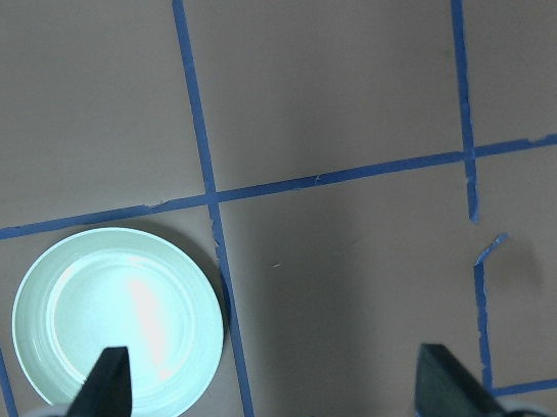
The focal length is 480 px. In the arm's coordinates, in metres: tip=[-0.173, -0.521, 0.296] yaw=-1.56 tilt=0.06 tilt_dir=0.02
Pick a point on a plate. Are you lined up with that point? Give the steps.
Plate: at (108, 286)
Going straight down, the gripper lands at: (257, 239)
Gap right in the image ≈ -0.142 m
Gap up in the image ≈ -0.042 m
Image right, in the arm's axes = (cos(yaw), sin(yaw)) = (cos(-1.56), sin(-1.56)) = (0.011, -1.000)
Image up, in the arm's axes = (-sin(yaw), cos(yaw)) = (1.000, 0.011)
Move = gap right × image right + gap up × image up = -0.142 × (0.011, -1.000) + (-0.042) × (1.000, 0.011) = (-0.044, 0.142) m
New position = tip + move = (-0.173, -0.521) + (-0.044, 0.142) = (-0.217, -0.379) m
Distance to move = √((-0.044)² + 0.142²) = 0.149 m
Lined up (within 0.02 m)? 0.149 ≥ 0.02, so no
